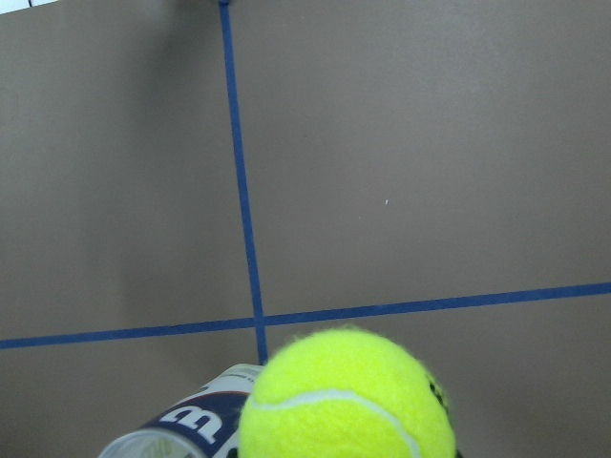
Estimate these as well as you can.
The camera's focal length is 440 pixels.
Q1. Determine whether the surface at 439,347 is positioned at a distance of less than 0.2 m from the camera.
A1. Nope

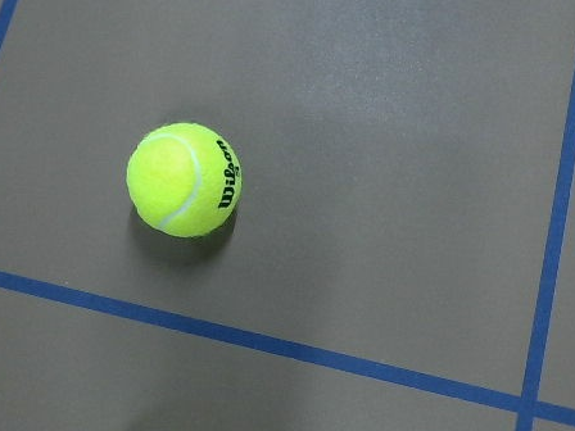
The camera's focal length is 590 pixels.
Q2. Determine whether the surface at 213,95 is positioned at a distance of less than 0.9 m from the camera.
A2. Yep

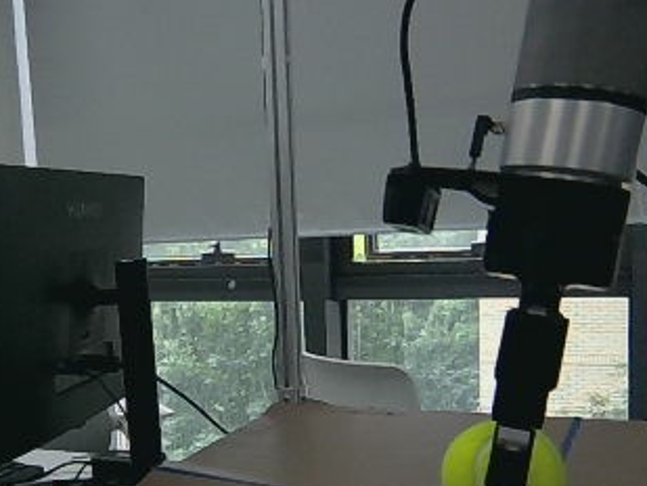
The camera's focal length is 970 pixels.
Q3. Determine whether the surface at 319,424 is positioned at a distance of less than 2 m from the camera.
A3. Yep

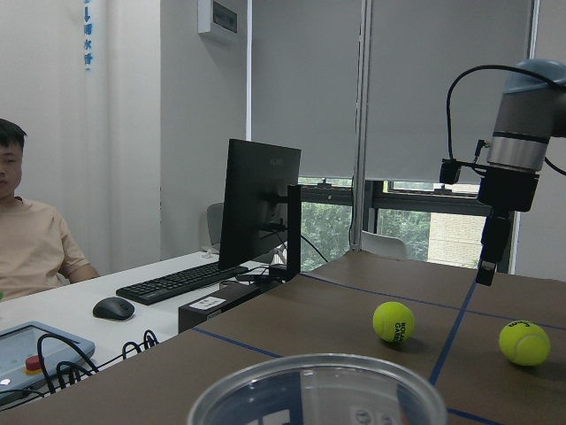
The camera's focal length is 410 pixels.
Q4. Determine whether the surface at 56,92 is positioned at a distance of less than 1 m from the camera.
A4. Nope

